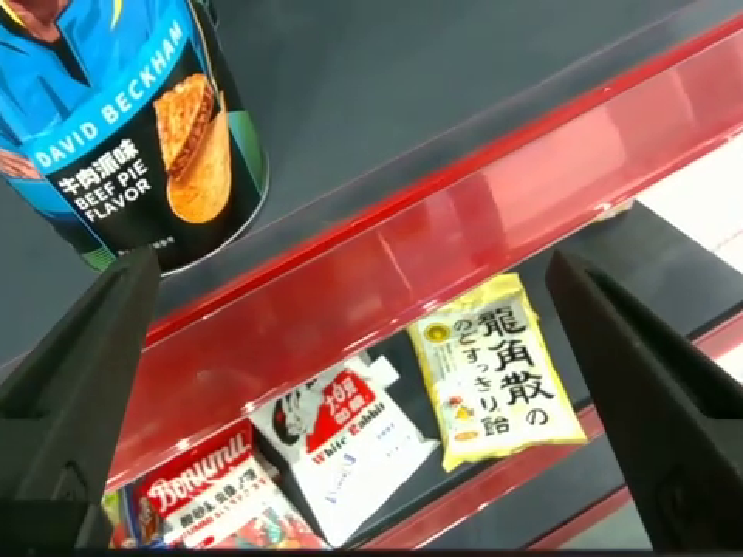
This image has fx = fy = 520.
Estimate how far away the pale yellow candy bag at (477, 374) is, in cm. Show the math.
Real span ≈ 12.5 cm
Edge pixels: (427, 388), (549, 356)
Span in the image = √((549 − 427)² + (388 − 356)²) = 126 px
Distance from the camera = focal length × real span ÷ span in the image = 520 × 12.5 ÷ 126 = 51.6 cm
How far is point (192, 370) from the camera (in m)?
0.144
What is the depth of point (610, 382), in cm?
10.0
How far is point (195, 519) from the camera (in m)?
0.494
